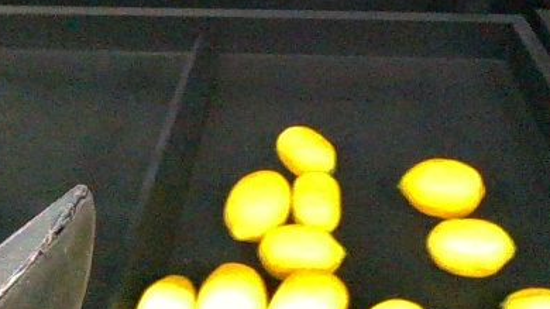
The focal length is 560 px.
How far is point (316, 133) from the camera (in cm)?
78.2
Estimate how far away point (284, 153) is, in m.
0.718
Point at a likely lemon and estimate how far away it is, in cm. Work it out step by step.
Position in the image: (470, 247)
Opposite edges: (471, 219), (471, 277)
Size in pixels = 277 - 219 = 58 px
Physical size ≈ 5.9 cm
Depth = focal length · physical size / size in pixels = 560 · 5.9 / 58 = 57.0 cm
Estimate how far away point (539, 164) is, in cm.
73.0
